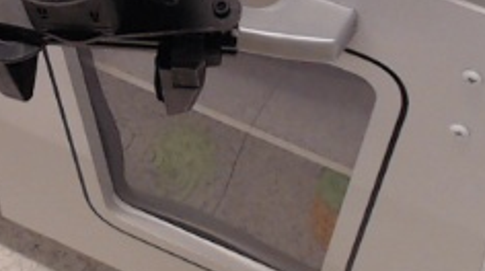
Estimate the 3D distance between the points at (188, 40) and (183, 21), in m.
0.012
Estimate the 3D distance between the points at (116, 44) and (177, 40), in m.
0.023
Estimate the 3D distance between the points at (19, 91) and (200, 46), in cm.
7.8
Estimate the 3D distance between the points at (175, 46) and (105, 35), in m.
0.026
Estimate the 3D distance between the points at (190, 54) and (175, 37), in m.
0.007
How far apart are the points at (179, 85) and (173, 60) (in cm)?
1.7
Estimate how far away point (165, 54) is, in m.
0.411
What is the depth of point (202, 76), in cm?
41.5
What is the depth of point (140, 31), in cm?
39.5
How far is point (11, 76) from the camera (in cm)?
43.2
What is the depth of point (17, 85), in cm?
44.1
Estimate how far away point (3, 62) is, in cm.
42.0
